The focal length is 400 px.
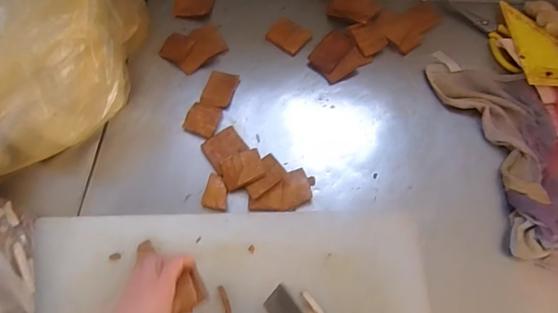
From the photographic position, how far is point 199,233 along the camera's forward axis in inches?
22.57

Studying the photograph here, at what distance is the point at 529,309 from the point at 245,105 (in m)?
0.495

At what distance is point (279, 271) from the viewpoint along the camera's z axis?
546mm

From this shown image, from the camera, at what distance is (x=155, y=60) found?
2.195ft

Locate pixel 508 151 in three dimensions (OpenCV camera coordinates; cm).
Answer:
(34.2, -0.9, 60.0)

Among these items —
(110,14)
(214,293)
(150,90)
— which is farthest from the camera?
(150,90)

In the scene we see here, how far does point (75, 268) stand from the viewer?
555 millimetres

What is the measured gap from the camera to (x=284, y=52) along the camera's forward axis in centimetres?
68.5

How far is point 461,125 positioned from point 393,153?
11.7cm

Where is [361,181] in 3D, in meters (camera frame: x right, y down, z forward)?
(0.124, 0.036, 0.605)

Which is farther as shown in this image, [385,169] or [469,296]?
[385,169]

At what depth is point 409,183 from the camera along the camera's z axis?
59.1 cm

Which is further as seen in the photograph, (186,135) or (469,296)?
(186,135)

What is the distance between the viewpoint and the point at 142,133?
0.655m

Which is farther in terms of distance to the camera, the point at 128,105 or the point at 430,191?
the point at 128,105

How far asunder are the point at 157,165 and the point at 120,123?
9.9 cm

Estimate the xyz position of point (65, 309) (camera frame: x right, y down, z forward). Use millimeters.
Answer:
(-278, 199, 539)

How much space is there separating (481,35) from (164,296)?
2.067 ft

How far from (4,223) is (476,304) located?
0.628 metres

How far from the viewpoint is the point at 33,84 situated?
535 mm

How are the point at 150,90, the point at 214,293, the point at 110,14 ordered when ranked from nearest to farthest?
the point at 214,293 < the point at 110,14 < the point at 150,90

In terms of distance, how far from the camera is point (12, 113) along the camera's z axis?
54.2 cm

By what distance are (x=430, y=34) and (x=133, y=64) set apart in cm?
50.4
